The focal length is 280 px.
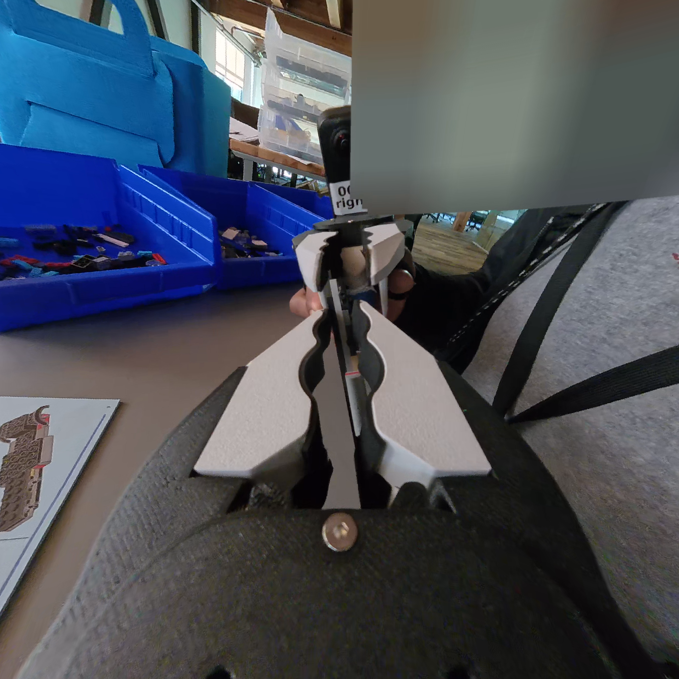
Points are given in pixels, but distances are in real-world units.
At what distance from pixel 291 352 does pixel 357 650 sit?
2.98 inches

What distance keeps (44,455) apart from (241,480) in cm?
20.6

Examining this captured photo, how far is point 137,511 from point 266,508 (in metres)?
0.026

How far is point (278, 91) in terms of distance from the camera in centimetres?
137.9

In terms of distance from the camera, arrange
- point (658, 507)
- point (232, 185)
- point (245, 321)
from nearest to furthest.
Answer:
point (658, 507) < point (245, 321) < point (232, 185)

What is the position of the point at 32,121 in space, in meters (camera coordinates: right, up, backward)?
(-0.503, 0.356, -0.466)

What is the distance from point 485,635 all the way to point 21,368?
333 mm

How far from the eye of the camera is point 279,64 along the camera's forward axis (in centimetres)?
135.2

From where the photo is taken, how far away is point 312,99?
1427 millimetres

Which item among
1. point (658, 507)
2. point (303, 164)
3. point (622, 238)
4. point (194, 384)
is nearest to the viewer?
point (658, 507)

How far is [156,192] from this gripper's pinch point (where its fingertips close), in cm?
39.6

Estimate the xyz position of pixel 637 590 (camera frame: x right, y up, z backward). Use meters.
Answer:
(0.133, -0.112, -0.127)

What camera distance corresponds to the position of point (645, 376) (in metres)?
0.146

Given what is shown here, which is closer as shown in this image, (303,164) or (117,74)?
(117,74)

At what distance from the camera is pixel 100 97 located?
456mm

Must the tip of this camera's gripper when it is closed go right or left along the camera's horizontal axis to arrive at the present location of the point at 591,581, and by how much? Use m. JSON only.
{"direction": "right", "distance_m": 0.042}

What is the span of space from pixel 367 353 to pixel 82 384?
253 millimetres

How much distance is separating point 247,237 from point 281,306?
279 mm

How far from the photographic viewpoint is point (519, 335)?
0.235 metres

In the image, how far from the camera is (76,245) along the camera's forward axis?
1.277 ft

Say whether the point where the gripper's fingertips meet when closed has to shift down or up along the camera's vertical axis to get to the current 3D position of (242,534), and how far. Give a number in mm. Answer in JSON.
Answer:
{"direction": "down", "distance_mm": 50}

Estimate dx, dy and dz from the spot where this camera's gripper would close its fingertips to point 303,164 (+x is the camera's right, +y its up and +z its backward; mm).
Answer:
(-183, 886, -1315)

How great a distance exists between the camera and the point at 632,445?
0.467ft

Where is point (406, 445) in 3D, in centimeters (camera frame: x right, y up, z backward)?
(1.6, -2.6, -6.9)

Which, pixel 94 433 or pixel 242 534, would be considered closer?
pixel 242 534

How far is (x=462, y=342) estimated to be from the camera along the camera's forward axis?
0.314m

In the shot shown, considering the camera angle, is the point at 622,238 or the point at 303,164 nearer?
the point at 622,238
